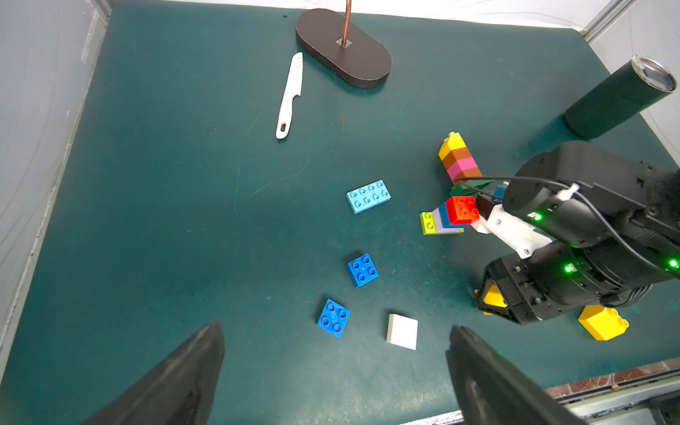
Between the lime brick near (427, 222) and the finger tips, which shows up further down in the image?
The finger tips are further down in the image.
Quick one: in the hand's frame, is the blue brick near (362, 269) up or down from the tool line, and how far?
The TCP, moving up or down in the gripper's own frame to center on the blue brick near (362, 269), needs to go 12.6 cm down.
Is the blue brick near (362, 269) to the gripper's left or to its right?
Looks like right.
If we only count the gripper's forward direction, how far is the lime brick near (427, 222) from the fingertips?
25.2 cm forward.
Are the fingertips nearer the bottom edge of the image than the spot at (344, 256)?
Yes.
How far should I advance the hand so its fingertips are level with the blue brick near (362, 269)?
Around 18.6 cm to go.
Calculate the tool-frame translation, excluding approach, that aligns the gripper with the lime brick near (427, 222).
To center the lime brick near (427, 222) on the tool axis, the gripper moves 14.0 cm to the right and 9.7 cm down.
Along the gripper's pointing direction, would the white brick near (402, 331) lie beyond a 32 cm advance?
No.
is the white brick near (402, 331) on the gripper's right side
Yes.
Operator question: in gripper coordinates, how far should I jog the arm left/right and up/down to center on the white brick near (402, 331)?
Go 8.3 cm to the right and 17.6 cm down.
